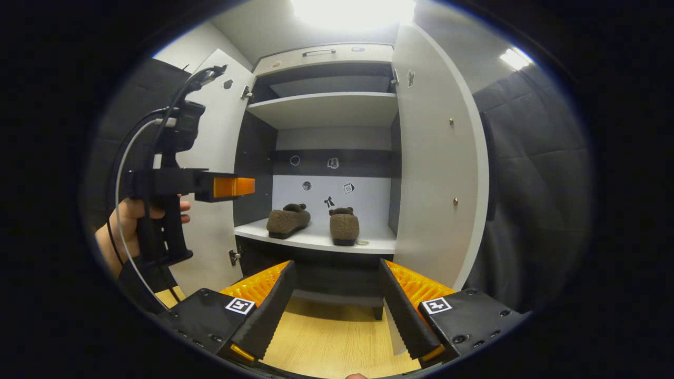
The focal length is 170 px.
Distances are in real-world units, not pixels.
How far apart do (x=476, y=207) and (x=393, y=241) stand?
13.78 inches

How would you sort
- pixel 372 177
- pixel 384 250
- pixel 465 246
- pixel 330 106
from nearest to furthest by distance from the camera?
1. pixel 465 246
2. pixel 384 250
3. pixel 330 106
4. pixel 372 177

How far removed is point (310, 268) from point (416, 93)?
2.171 feet

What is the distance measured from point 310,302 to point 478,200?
61.3 cm

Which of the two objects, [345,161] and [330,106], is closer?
[330,106]

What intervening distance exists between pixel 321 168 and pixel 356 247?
385mm

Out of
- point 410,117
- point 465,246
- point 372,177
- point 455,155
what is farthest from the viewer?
point 372,177

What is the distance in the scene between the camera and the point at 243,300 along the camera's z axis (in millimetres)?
64

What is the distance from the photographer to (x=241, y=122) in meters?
0.422

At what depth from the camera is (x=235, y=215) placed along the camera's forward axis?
43.7 cm

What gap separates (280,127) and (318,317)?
825mm

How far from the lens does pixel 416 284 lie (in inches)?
3.61

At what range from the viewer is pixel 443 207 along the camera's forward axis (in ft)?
0.556

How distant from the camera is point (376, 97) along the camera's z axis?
0.395 m

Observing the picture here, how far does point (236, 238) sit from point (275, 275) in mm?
416

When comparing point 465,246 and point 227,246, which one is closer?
point 465,246

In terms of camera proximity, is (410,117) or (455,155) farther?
(410,117)

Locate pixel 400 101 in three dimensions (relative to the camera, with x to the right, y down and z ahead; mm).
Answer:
(154, -258, 338)

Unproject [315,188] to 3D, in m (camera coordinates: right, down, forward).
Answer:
(-0.089, -0.024, 0.658)

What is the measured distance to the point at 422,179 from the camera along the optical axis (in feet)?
0.797

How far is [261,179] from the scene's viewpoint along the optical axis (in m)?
0.590

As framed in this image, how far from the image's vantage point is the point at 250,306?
60 millimetres

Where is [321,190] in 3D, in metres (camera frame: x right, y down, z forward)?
(-0.065, -0.012, 0.656)
